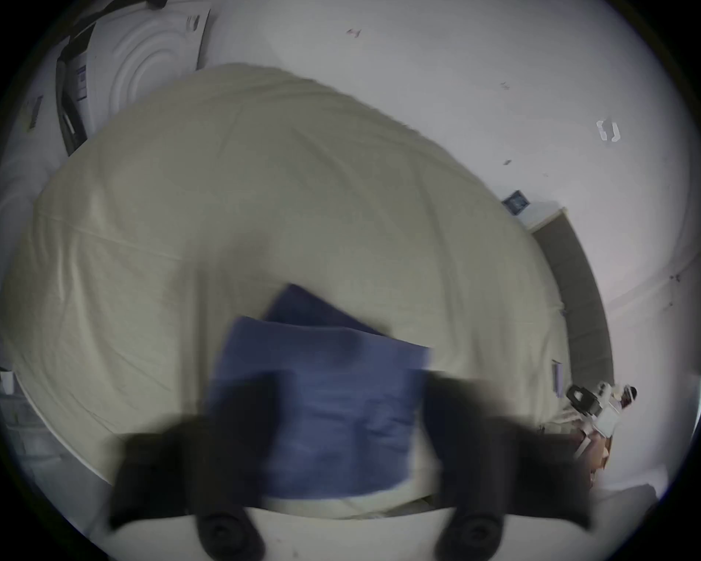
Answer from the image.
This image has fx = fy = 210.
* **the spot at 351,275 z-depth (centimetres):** 31
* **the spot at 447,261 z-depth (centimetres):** 45
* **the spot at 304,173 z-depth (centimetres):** 34
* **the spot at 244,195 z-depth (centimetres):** 27
